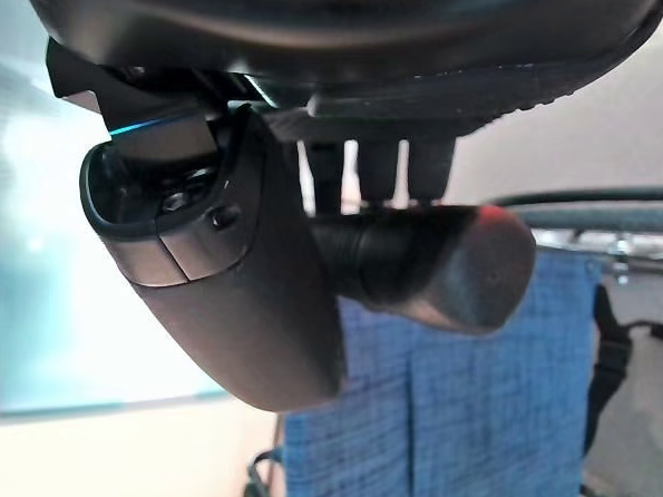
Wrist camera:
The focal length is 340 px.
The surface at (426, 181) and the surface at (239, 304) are 87 mm apart.
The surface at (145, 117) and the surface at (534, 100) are 67 mm apart.
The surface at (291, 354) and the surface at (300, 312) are 11 mm apart.
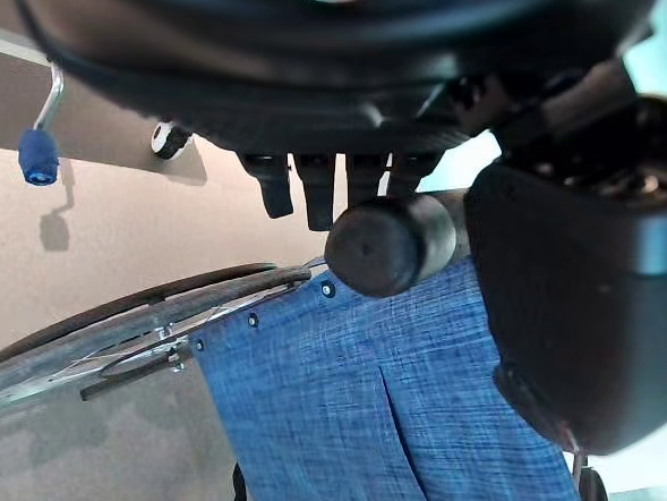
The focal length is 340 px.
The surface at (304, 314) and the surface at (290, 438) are 106 mm apart.
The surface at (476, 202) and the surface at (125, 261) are 695 mm apart.
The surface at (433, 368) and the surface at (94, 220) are 641 mm apart.
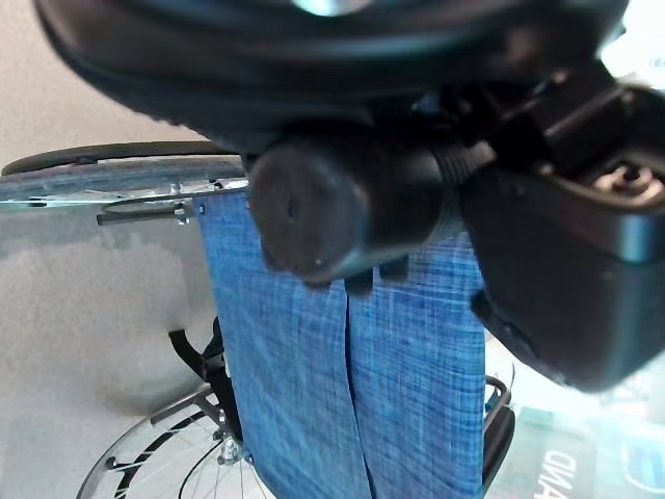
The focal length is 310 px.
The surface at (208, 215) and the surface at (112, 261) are 541 mm apart.
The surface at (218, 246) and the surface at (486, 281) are 289 mm apart.
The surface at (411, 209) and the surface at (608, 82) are 37 mm apart.
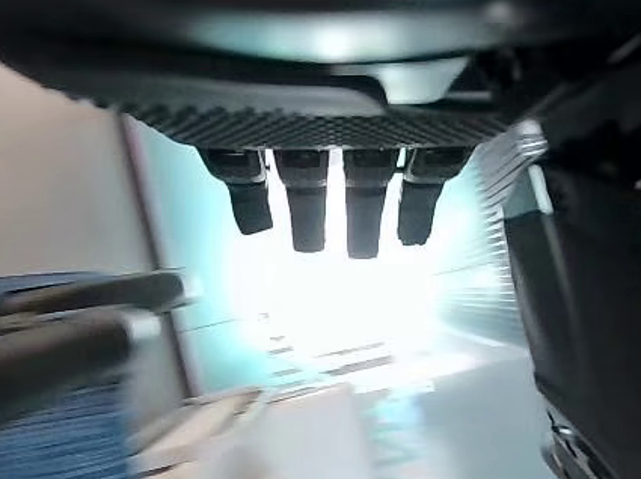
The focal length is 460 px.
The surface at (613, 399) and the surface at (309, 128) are 61 mm apart.
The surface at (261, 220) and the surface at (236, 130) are 80 mm apart.
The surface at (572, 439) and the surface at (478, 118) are 58 mm apart.
